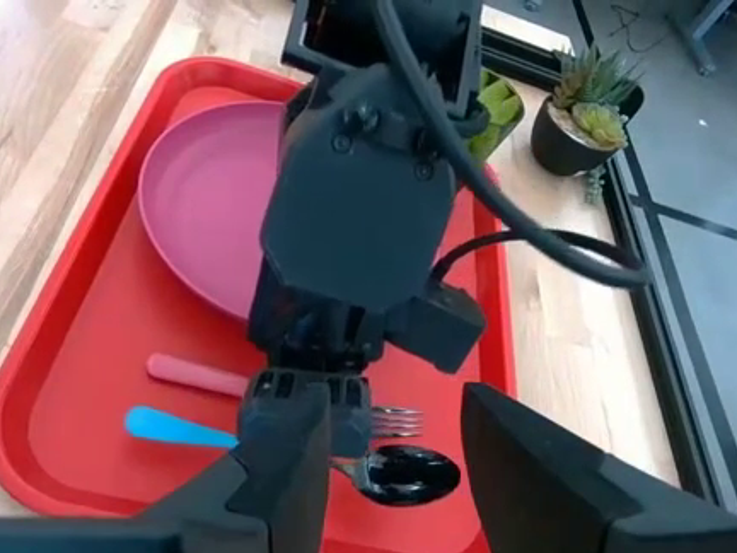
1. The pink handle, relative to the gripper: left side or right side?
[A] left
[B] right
A
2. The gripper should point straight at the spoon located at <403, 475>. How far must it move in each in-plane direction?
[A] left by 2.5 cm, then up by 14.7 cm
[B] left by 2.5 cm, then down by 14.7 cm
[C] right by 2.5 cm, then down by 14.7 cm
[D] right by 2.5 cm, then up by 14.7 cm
C
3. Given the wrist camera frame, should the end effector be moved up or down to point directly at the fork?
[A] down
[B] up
A
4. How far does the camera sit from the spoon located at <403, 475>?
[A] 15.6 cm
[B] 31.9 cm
B
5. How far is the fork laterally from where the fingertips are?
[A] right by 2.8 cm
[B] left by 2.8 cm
A
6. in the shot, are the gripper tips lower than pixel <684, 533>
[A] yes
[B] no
B
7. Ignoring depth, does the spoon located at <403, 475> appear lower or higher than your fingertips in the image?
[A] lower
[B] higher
A
